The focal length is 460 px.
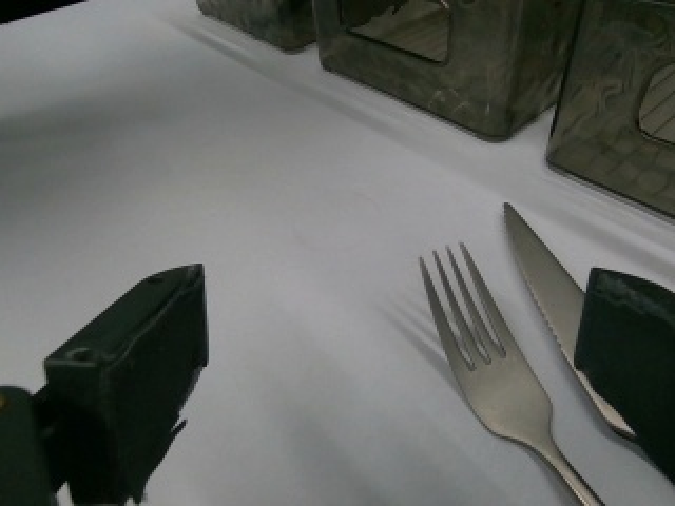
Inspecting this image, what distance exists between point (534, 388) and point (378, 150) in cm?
14.2

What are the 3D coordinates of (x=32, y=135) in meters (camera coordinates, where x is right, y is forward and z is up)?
(-0.196, 0.296, 0.075)

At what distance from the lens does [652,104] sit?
236mm

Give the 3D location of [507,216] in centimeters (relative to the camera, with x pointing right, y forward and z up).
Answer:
(7.0, 18.8, 1.5)

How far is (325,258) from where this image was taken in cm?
18.8

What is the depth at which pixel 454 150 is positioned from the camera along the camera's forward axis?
0.23 metres

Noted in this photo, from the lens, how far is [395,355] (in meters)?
0.15

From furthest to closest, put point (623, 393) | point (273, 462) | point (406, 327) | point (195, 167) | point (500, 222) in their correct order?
1. point (195, 167)
2. point (500, 222)
3. point (406, 327)
4. point (273, 462)
5. point (623, 393)

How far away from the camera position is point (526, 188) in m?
0.20

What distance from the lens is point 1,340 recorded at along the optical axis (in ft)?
0.59

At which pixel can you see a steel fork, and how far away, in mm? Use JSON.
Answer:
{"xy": [490, 359], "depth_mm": 147}

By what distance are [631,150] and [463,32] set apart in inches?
3.56

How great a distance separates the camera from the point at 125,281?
7.66 inches

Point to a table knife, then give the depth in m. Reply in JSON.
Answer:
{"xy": [555, 285], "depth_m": 0.162}

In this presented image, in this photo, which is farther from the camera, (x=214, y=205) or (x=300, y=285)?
(x=214, y=205)

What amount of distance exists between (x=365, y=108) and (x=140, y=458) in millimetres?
238

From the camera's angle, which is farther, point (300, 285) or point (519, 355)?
point (300, 285)

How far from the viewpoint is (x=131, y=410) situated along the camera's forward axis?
0.06 m

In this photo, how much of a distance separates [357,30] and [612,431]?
24.2cm
